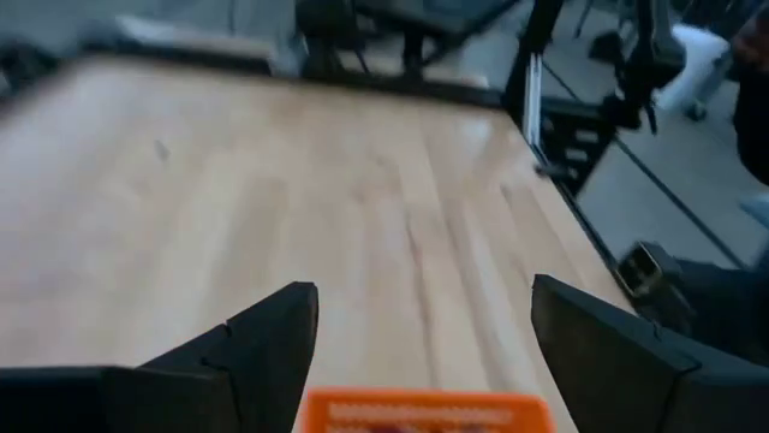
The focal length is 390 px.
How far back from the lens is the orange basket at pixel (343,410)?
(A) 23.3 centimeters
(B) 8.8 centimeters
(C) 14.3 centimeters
(A)
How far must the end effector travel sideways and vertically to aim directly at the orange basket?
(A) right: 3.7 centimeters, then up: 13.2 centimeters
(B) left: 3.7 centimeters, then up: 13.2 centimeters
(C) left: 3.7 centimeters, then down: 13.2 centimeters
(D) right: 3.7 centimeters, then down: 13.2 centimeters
(C)
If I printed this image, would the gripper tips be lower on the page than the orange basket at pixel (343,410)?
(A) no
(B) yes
(A)
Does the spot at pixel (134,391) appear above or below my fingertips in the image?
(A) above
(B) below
(B)
